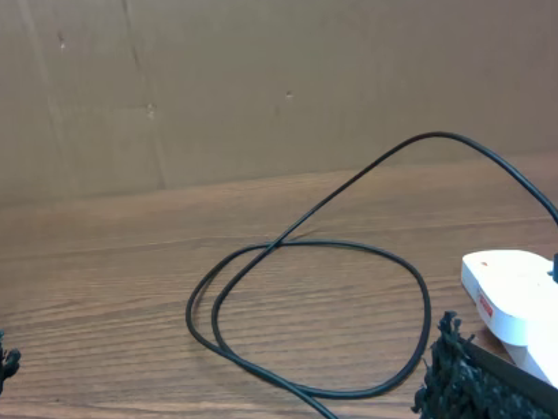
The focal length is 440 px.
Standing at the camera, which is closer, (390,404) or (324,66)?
(390,404)

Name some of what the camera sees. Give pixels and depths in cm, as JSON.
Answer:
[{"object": "cardboard wall", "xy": [265, 58], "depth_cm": 56.7}]

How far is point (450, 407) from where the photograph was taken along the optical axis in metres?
0.094

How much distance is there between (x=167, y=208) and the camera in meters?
0.583

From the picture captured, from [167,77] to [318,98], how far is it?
0.204 meters

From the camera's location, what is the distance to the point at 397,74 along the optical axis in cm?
58.0

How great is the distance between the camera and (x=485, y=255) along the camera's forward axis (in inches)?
15.18

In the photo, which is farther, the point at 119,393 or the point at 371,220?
the point at 371,220

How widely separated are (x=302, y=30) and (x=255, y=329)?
375 mm

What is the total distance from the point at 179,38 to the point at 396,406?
18.72 inches

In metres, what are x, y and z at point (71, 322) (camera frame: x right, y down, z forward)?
(-0.192, 0.106, 0.393)

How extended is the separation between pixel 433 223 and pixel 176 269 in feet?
0.891

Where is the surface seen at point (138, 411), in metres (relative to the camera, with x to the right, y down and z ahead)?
(-0.099, 0.142, 0.304)

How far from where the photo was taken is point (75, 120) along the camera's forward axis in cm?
59.9

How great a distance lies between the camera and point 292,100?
593mm

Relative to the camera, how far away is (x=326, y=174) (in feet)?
2.050

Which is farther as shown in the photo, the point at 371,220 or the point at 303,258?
the point at 371,220

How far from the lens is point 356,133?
61.3 cm
